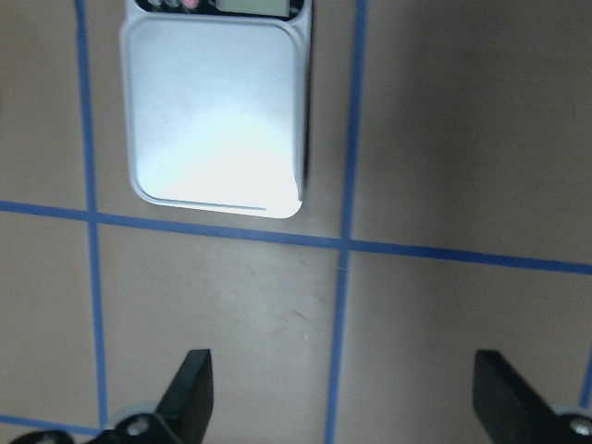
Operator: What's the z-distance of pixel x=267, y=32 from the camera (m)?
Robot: 0.330 m.
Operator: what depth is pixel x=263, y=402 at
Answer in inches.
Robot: 16.7 in.
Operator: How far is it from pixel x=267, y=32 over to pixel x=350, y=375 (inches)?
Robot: 12.3 in.
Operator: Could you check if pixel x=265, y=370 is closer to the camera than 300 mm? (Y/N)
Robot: N.
